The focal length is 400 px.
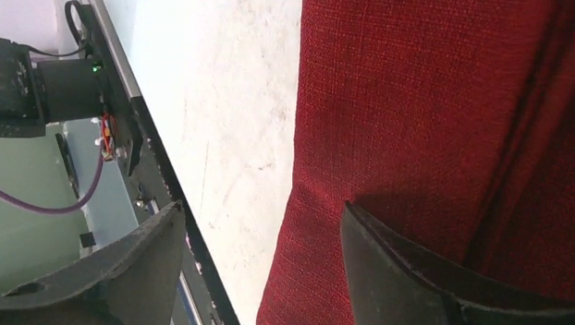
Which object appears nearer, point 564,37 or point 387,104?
point 564,37

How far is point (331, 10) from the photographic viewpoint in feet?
0.397

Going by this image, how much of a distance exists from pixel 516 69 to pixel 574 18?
14 millimetres

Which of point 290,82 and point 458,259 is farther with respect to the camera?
point 290,82

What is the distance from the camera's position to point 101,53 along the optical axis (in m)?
0.405

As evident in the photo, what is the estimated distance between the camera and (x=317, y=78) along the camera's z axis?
0.133 m

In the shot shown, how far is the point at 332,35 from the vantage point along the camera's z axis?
0.124 m

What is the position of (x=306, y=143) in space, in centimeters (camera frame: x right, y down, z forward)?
(0.7, -0.7, 14.7)

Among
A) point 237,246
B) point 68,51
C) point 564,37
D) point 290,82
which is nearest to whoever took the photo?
point 564,37

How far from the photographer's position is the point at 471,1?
0.309 ft

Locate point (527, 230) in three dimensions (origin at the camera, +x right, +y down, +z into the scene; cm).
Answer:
(5.8, 1.7, 9.9)

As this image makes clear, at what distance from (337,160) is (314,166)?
0.040 ft

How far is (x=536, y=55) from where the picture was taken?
0.289 ft

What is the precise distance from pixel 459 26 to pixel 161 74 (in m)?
0.245

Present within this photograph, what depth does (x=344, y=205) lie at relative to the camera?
5.64 inches

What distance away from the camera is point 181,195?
323 millimetres

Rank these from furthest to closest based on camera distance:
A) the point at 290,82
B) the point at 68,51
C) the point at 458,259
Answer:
the point at 68,51, the point at 290,82, the point at 458,259

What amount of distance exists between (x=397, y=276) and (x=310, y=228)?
0.076 metres

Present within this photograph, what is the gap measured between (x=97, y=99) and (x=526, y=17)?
0.400 metres

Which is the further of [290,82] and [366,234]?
[290,82]

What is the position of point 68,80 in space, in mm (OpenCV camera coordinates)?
(-215, -80, 380)

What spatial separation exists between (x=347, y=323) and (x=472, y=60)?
0.352ft

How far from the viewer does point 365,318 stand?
0.115 meters
